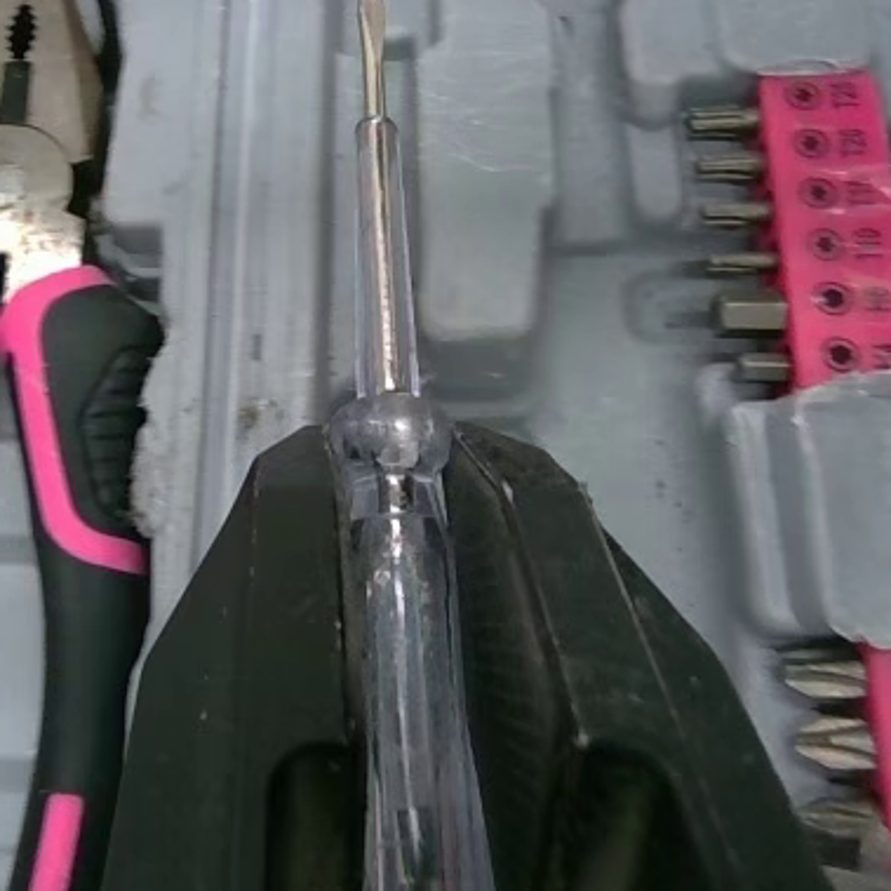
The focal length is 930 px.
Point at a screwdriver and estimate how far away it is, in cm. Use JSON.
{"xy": [429, 871], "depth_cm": 7.5}
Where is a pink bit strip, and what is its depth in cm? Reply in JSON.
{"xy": [19, 323], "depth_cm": 13.0}
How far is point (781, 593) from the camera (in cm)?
11.5
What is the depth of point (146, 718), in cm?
6.2
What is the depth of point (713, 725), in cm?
6.0
